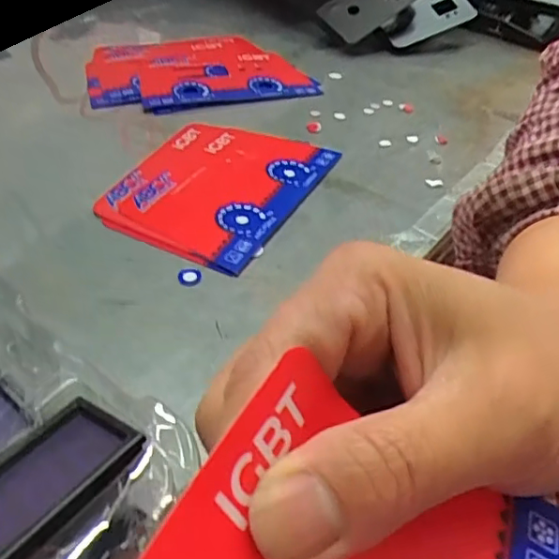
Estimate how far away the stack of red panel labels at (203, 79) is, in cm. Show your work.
Opposite edges: (90, 103), (319, 82)
True size ≈ 18.6 cm
Size in pixels = √((319 − 90)² + (103 − 82)²) = 230 px
Focal length ≈ 580 px
Distance from the camera = focal length × true size / size in pixels = 580 × 18.6 / 230 = 46.9 cm
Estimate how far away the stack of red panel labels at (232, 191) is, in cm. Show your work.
Opposite edges: (94, 213), (340, 154)
True size ≈ 15.8 cm
Size in pixels = √((340 − 94)² + (213 − 154)²) = 253 px
Distance from the camera = focal length × true size / size in pixels = 580 × 15.8 / 253 = 36.2 cm
